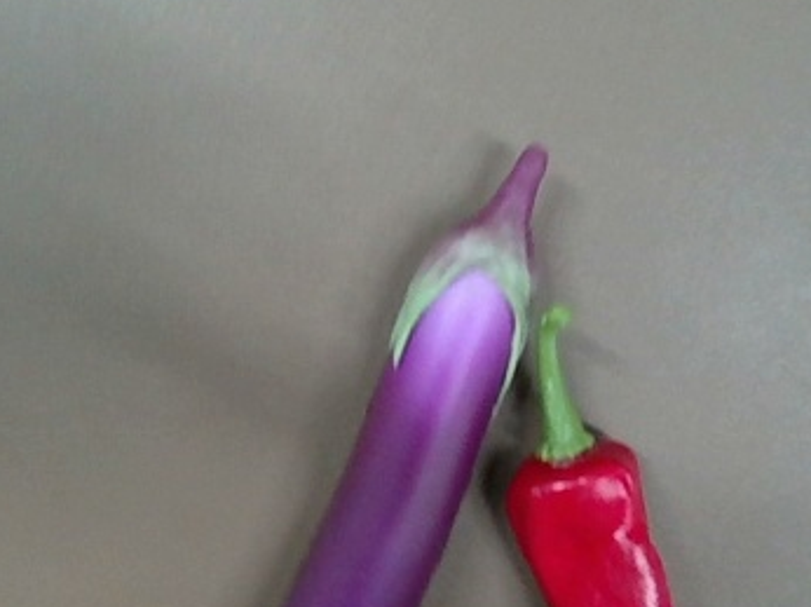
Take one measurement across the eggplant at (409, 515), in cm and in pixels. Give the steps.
Real size ≈ 3.7 cm
Endpoints: (339, 481), (448, 535)
Apparent size = √((448 − 339)² + (535 − 481)²) = 122 px
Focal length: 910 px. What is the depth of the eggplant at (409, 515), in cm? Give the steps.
Depth = focal length × real size ÷ apparent size = 910 × 3.7 ÷ 122 = 27.6 cm
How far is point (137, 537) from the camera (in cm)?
31.4
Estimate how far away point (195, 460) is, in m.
0.307
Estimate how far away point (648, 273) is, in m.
0.282
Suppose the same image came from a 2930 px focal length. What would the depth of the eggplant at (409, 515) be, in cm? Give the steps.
Depth = focal length × real size ÷ apparent size = 2930 × 3.7 ÷ 122 = 88.9 cm
